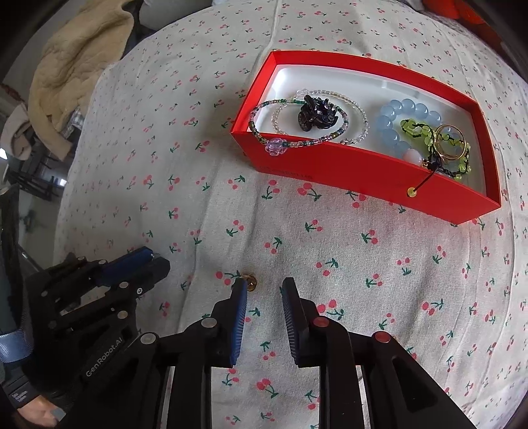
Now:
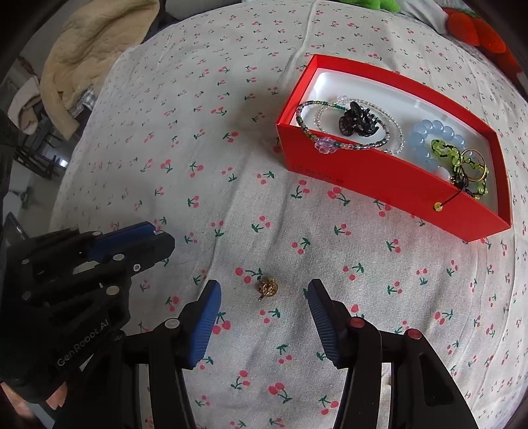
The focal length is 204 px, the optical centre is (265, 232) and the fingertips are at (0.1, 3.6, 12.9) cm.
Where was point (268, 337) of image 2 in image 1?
[250, 335]
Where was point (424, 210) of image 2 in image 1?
[401, 196]
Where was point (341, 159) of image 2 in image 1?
[303, 155]
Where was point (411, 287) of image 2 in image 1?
[392, 278]
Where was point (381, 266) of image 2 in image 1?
[356, 259]
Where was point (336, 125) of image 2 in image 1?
[296, 121]
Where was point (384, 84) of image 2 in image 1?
[347, 70]
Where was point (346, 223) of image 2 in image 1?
[317, 219]
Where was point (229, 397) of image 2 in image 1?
[222, 393]
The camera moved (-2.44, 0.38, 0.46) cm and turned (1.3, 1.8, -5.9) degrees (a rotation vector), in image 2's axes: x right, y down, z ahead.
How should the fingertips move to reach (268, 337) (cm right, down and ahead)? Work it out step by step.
Match in image 1: (250, 335)
Lens distortion: small
Without the rotation = (250, 335) rotated by (-1.3, -1.8, 5.9) degrees = (232, 339)
Parallax in x = 232 - 268 = -36 px
Pixels from centre = 232 - 265 = -33 px
Depth = (focal length * move right - pixels from centre * move ahead) / parallax = (204 * (-2.44) - (-33) * 0.46) / (-36) = (-497.76 - (-15.18)) / (-36) = -482.58 / (-36) = 13.4 cm
Right of the camera ≈ 0.2 cm
Down from the camera ≈ 7.6 cm
Offset = (right, down, depth) - fingertips = (0.2, 7.6, 13.4) - (0.1, 3.6, 12.9) = (0.1, 4.0, 0.5) cm
If I closed now, would that point be between the fingertips? no
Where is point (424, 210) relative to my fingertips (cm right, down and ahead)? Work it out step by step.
Match in image 1: (401, 196)
Lens distortion: too large to triangulate
Estimated depth ≈ 11.2 cm
Right of the camera ≈ 11.4 cm
Down from the camera ≈ -1.6 cm
Offset = (right, down, depth) - fingertips = (11.4, -1.6, 11.2) - (0.1, 3.6, 12.9) = (11.3, -5.2, -1.7) cm
If I closed now, would that point be between the fingertips? no
